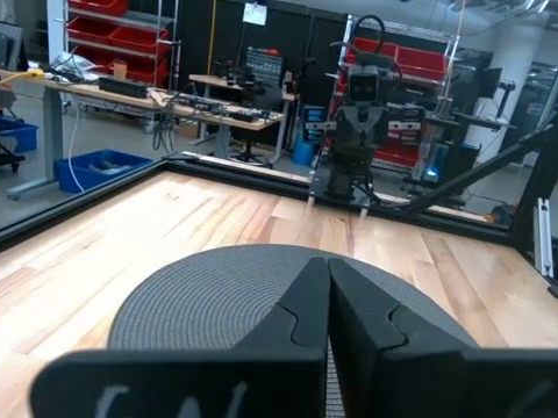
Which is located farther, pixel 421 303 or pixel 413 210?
pixel 413 210

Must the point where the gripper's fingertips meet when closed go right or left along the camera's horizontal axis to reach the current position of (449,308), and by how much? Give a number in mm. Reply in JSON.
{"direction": "right", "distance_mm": 203}

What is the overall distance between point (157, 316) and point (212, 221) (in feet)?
0.818

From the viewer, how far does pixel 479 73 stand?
3948 millimetres

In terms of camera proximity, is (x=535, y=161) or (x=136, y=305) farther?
(x=535, y=161)

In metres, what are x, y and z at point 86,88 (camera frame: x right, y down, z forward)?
(-1.139, -0.713, 2.269)

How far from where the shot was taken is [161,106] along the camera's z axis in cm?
217.5

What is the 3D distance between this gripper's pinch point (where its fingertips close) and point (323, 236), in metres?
0.513

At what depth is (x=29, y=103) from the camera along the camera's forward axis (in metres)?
3.895

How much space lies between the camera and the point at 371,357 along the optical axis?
0.064 metres

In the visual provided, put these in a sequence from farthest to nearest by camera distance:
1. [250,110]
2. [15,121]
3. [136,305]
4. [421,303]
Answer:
[15,121], [250,110], [421,303], [136,305]

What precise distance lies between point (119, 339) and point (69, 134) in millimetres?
3451

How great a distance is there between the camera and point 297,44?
15.416 feet

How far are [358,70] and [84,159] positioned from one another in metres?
3.039

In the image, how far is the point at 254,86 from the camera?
3.325m

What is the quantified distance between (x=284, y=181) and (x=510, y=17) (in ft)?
15.568

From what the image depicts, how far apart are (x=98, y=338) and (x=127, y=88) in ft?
7.543

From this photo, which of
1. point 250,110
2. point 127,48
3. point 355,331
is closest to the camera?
point 355,331

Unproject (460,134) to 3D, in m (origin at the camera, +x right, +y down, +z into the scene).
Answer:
(1.922, -0.791, 3.891)

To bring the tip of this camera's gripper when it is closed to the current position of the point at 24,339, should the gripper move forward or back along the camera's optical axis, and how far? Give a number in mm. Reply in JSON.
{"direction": "forward", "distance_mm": 204}

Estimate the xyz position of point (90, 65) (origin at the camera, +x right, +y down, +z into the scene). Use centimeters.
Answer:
(-147.7, -112.4, 299.6)

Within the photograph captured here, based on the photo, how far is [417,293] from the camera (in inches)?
19.25

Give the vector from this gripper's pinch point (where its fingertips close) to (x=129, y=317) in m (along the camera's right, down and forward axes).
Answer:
(-0.154, 0.082, 0.247)

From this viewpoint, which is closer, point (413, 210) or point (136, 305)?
point (136, 305)

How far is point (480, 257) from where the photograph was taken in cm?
64.7

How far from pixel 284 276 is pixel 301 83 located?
14.422ft

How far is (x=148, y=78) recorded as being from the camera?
203.29 inches
